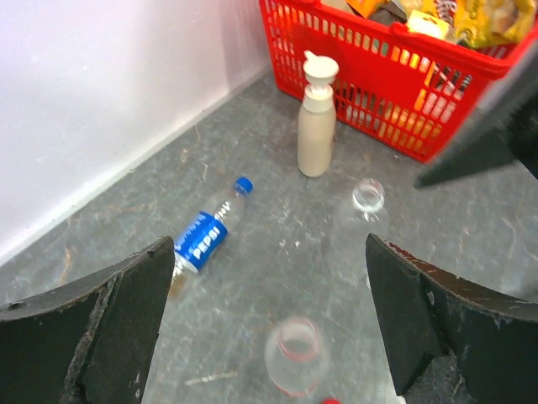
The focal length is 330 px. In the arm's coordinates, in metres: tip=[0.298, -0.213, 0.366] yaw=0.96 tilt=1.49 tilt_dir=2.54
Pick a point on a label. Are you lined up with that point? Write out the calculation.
Label: pixel (204, 235)
Going straight down, the gripper lands at: (294, 373)
Gap right in the image: about -0.126 m
Gap up in the image: about 0.178 m
Image right, in the arm's axes = (cos(yaw), sin(yaw)) = (cos(0.96), sin(0.96)) = (0.574, 0.819)
Image up, in the arm's axes = (-sin(yaw), cos(yaw)) = (-0.819, 0.574)
Move = gap right * image right + gap up * image up = -0.126 * (0.574, 0.819) + 0.178 * (-0.819, 0.574) = (-0.218, -0.001) m
Goal = tip + move = (0.298, -0.213) + (-0.218, -0.001) = (0.080, -0.214) m
Length of the move = sqrt((-0.218)^2 + (-0.001)^2) = 0.218 m
Lined up (within 0.02 m)? 0.218 >= 0.02, so no
